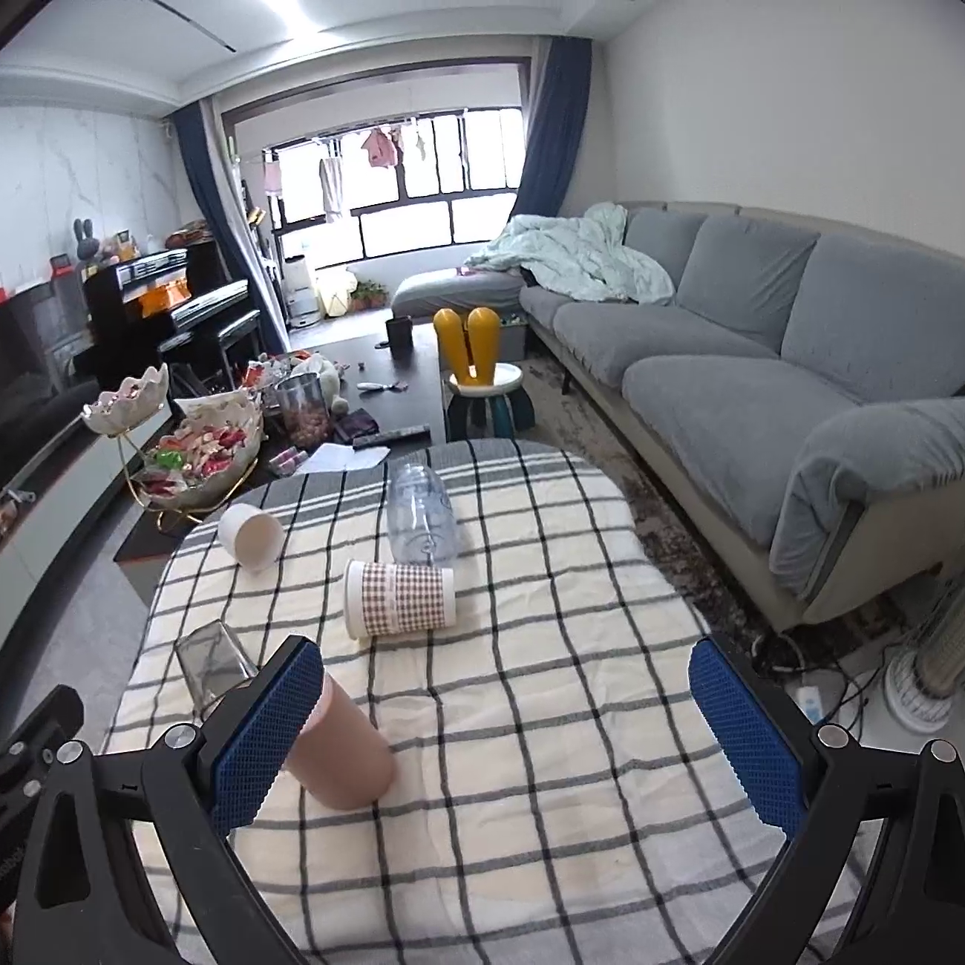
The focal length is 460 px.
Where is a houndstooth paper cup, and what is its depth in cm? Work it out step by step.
Position in the image: (385, 597)
Endpoints: (344, 600), (454, 600)
Apparent size = 454 − 344 = 110 px
Real size ≈ 9.2 cm
Depth = focal length × real size ÷ apparent size = 460 × 9.2 ÷ 110 = 38.5 cm
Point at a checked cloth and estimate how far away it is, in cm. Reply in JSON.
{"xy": [566, 812], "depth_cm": 26.0}
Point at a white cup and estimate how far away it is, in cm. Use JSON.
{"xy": [249, 534], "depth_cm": 44.7}
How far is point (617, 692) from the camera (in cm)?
33.4
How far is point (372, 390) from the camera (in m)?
1.142
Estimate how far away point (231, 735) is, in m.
0.067
